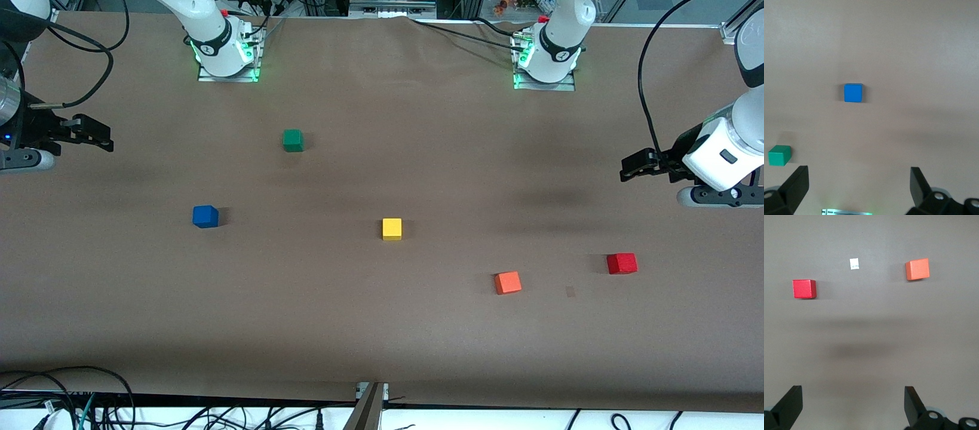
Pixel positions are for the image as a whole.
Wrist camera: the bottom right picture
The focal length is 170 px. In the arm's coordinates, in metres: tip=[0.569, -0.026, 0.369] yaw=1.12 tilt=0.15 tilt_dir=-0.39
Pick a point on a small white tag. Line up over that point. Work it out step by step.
Small white tag: at (854, 264)
Spot straight below the gripper: (860, 315)
Error right in the image ≈ -0.011 m
Error up in the image ≈ 0.150 m
Image right, in the arm's axes = (cos(yaw), sin(yaw)) = (cos(1.12), sin(1.12)) = (0.436, 0.900)
Image up, in the arm's axes = (-sin(yaw), cos(yaw)) = (-0.900, 0.436)
Move = error right × image right + error up × image up = -0.011 × (0.436, 0.900) + 0.150 × (-0.900, 0.436) = (-0.140, 0.056) m
Goal = tip + move = (0.569, -0.026) + (-0.140, 0.056) = (0.429, 0.030) m
Distance to move = √((-0.140)² + 0.056²) = 0.151 m
Lined up to begin with (within 0.02 m)? 0.151 ≥ 0.02, so no
